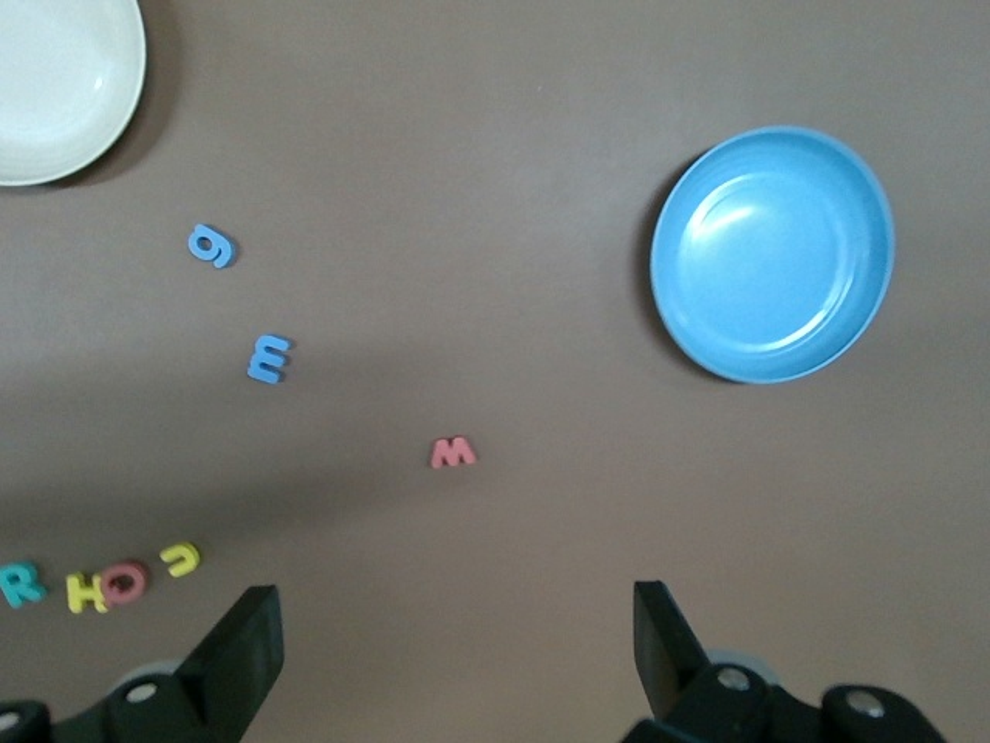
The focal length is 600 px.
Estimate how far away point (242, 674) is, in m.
0.125
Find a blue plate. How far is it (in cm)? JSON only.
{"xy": [772, 254], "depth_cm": 48.7}
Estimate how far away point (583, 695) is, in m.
0.546
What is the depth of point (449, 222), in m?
0.470
